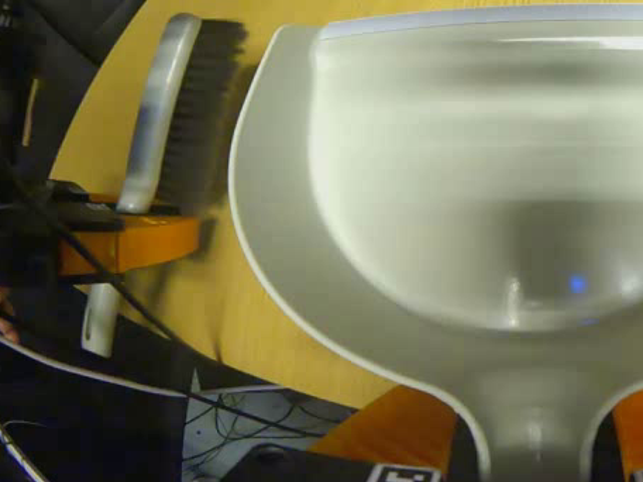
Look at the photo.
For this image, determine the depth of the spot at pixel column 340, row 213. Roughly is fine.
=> About 0.17 m from the camera.
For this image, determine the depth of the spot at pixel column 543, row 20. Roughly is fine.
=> About 0.13 m from the camera.
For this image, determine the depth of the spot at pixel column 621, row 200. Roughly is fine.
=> About 0.13 m from the camera.
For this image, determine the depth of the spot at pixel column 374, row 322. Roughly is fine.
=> About 0.14 m from the camera.
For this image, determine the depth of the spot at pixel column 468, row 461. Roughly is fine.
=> About 0.09 m from the camera.
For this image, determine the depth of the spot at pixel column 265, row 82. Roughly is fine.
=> About 0.16 m from the camera.
